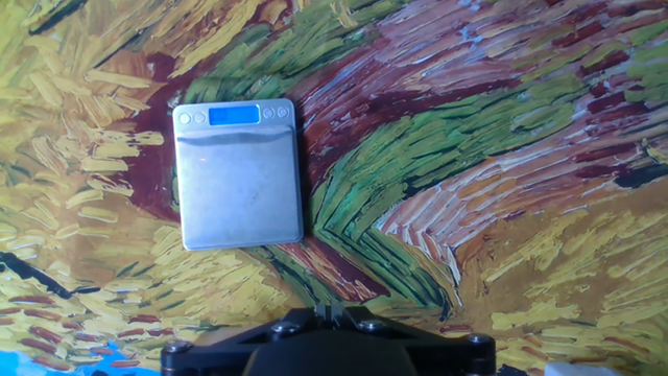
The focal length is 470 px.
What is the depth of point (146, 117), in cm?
40.3
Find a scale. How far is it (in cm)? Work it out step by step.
Location: (239, 171)
Opposite edges: (233, 102), (243, 247)
Span in pixels = sqrt((243 - 233)^2 + (247 - 102)^2) = 145 px
True span ≈ 12.2 cm
Depth = focal length * true span / span in pixels = 470 * 12.2 / 145 = 39.5 cm
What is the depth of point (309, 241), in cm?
40.7
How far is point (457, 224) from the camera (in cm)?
40.9
